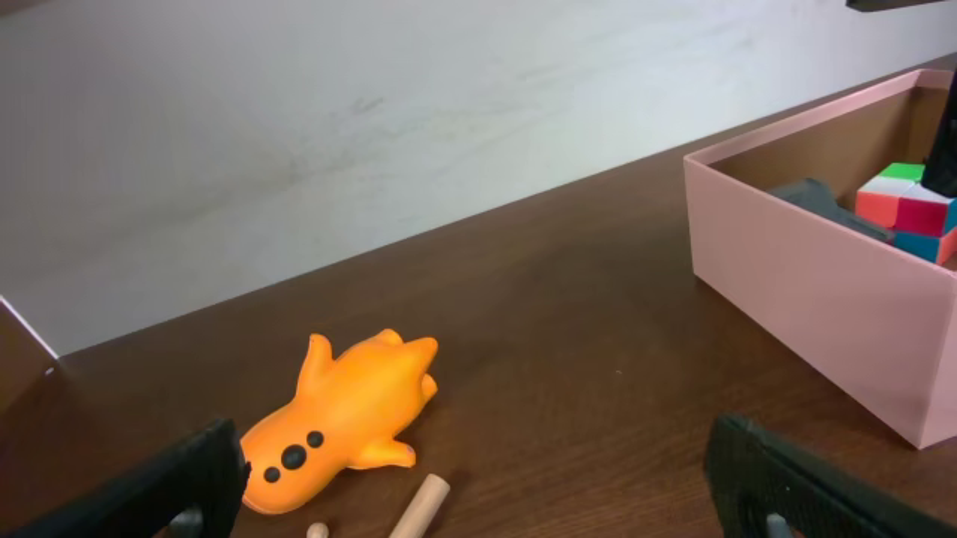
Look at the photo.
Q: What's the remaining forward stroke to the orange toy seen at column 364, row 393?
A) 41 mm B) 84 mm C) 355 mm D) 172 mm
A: D
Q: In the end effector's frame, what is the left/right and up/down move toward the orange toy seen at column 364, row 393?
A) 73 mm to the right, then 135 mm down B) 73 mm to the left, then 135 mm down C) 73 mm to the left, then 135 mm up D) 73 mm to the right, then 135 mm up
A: B
